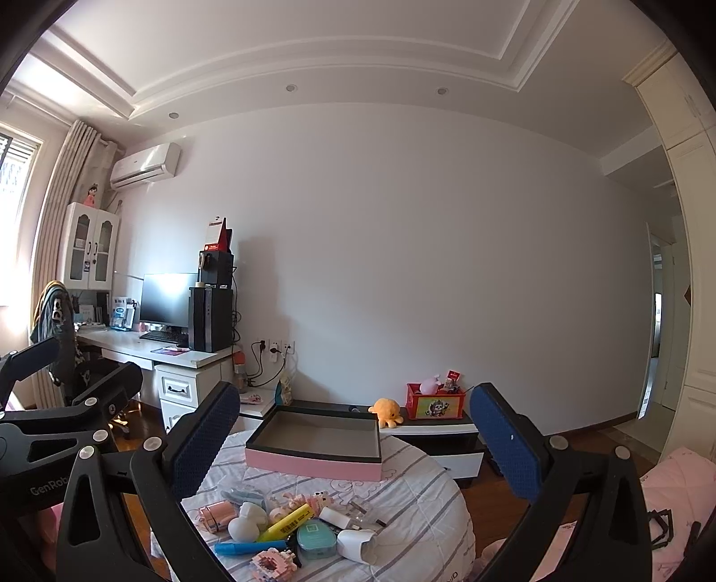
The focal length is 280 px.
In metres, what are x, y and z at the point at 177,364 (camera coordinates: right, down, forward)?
(-0.891, 0.292, 1.181)

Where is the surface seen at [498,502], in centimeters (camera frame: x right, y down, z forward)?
(81.4, 109.4, 109.6)

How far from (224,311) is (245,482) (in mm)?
1304

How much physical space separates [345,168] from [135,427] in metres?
2.510

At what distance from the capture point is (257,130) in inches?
69.11

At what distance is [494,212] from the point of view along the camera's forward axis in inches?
66.48

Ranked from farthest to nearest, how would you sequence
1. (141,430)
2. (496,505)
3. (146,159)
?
(146,159)
(141,430)
(496,505)

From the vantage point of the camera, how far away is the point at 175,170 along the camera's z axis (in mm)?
1780

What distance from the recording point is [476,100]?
1469 mm

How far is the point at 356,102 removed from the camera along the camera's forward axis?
1712 millimetres

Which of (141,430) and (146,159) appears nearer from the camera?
(141,430)

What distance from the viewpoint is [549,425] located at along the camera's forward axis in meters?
1.648

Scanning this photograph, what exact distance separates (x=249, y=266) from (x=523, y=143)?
7.783 feet

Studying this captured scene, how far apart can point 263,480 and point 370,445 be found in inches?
11.01

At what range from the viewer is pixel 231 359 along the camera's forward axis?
1.571 meters

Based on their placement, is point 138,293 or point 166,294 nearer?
point 166,294

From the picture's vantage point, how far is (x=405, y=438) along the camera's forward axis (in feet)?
4.346
